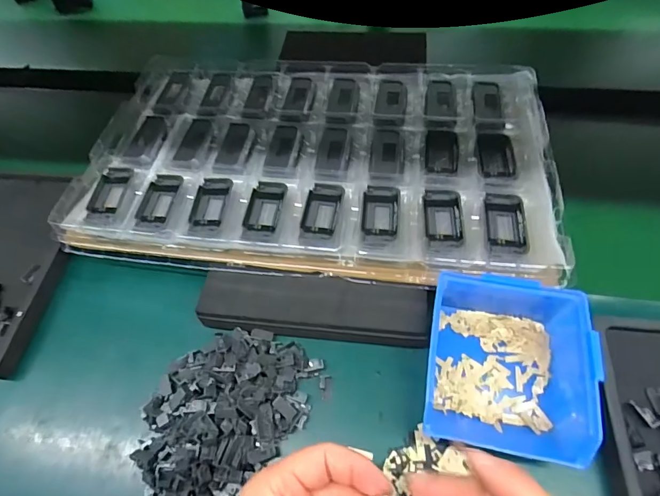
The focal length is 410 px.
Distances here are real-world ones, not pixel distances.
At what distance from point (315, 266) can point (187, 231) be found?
5.34 inches

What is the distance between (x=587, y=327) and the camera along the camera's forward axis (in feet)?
1.086

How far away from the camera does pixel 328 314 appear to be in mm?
404

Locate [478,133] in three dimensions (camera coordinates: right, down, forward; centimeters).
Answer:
(16.8, -13.0, 46.8)

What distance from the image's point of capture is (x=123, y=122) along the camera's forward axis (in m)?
0.523

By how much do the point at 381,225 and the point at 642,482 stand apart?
0.949ft

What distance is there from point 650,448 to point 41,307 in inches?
22.70

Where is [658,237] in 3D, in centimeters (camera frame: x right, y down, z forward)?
(42.4, -1.3, 53.3)

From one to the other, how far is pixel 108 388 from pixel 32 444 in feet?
0.239

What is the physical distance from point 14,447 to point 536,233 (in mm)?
516

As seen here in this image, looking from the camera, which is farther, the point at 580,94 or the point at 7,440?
the point at 580,94

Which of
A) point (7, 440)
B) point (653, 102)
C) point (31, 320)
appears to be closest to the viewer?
point (7, 440)

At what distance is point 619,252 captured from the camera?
57.7cm

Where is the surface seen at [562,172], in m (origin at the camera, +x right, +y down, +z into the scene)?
(0.482, -0.157, 0.855)

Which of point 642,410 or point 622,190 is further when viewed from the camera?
point 622,190

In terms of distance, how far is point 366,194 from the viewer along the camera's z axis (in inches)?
16.85

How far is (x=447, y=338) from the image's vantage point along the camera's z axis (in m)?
0.394

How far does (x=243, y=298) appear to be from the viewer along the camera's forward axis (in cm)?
40.6

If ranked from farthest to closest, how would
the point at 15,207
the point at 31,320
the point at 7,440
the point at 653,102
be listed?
the point at 653,102, the point at 15,207, the point at 31,320, the point at 7,440

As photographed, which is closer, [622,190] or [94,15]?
[622,190]

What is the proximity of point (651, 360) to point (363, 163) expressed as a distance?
325mm

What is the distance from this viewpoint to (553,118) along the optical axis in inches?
32.80

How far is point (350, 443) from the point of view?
36.3 cm
